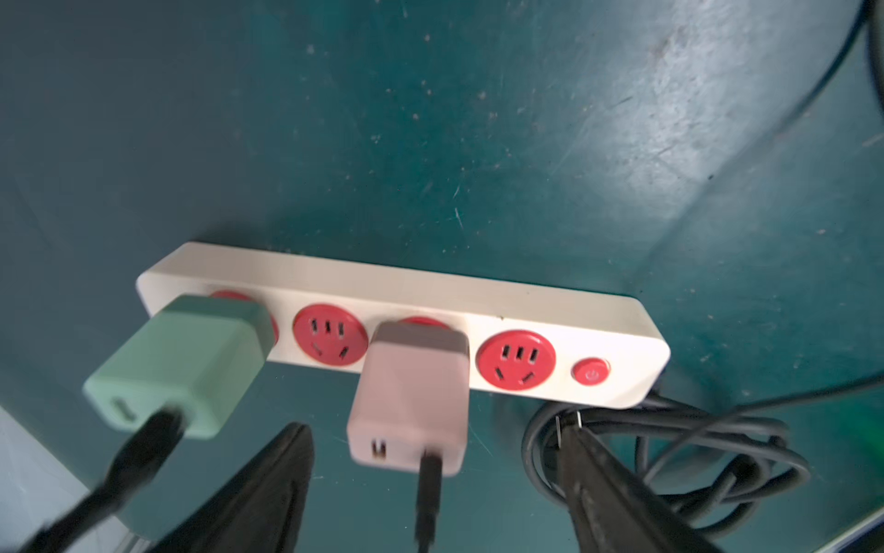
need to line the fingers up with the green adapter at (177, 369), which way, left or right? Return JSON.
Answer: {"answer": "left"}
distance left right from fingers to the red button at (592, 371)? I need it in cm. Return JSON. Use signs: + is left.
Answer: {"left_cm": -7}
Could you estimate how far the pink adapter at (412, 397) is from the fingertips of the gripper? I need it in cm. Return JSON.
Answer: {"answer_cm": 2}
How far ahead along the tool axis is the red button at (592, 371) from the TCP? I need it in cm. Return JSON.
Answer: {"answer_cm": 5}
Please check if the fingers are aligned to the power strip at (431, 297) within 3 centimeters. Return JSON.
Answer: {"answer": true}
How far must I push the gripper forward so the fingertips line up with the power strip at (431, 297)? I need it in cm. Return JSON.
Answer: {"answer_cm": 6}
